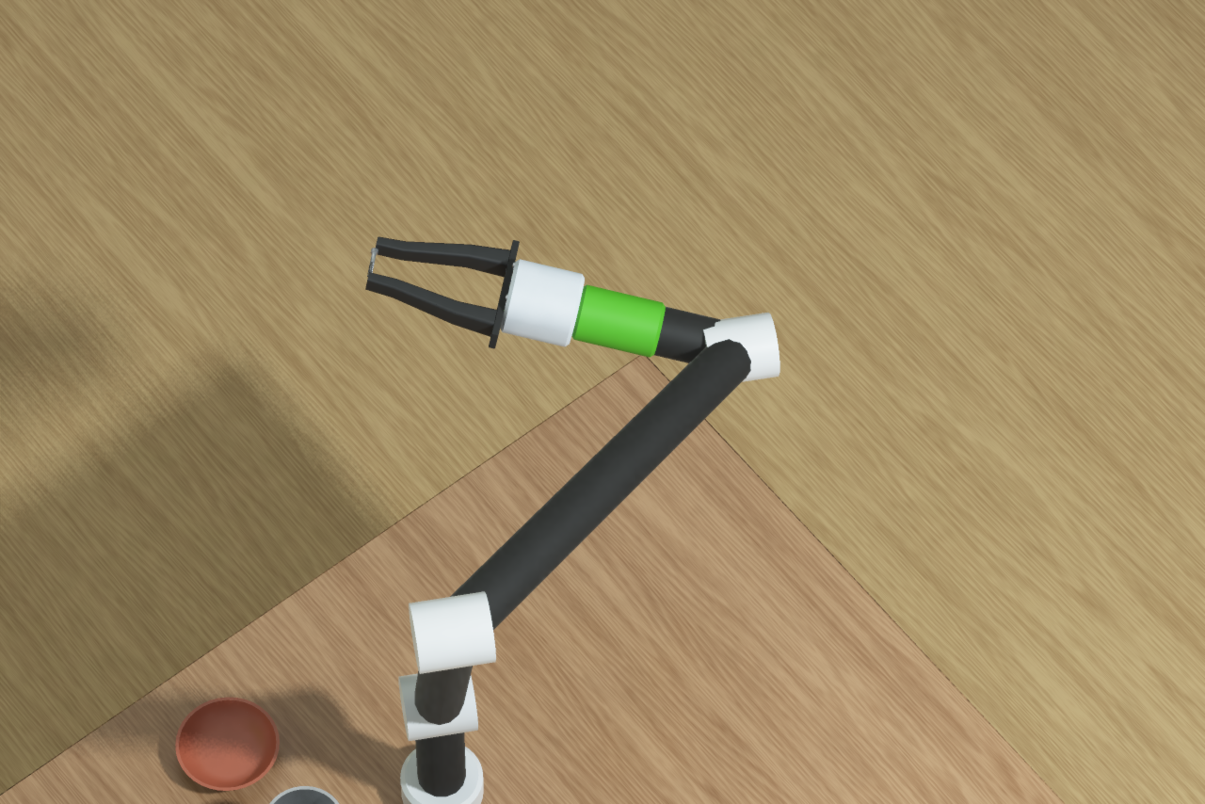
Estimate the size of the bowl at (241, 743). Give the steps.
True span ≈ 9.2 cm
Endpoints: (175, 743), (279, 743)
Span in the image = 279 − 175 = 104 px
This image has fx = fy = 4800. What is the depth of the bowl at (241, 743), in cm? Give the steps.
Distance from the camera = focal length × true span ÷ span in the image = 4800 × 9.2 ÷ 104 = 424.6 cm
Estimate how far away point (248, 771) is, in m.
4.256
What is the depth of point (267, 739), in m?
4.266
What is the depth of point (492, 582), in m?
3.773
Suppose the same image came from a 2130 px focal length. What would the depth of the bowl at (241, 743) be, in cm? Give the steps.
Distance from the camera = focal length × true span ÷ span in the image = 2130 × 9.2 ÷ 104 = 188.4 cm
